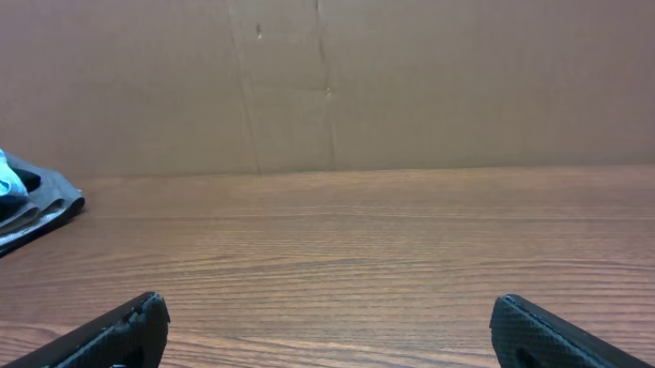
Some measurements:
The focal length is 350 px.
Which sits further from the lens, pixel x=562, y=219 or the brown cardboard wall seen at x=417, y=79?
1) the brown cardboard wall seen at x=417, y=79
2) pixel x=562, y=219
1
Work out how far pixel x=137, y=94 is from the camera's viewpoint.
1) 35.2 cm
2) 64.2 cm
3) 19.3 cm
2
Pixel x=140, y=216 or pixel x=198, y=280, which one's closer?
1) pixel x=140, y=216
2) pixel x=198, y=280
2
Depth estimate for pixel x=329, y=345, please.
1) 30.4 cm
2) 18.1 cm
1
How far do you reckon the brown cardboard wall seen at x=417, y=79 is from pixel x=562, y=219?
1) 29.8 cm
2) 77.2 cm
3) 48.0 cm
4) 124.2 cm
1
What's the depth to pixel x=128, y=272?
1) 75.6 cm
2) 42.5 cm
2
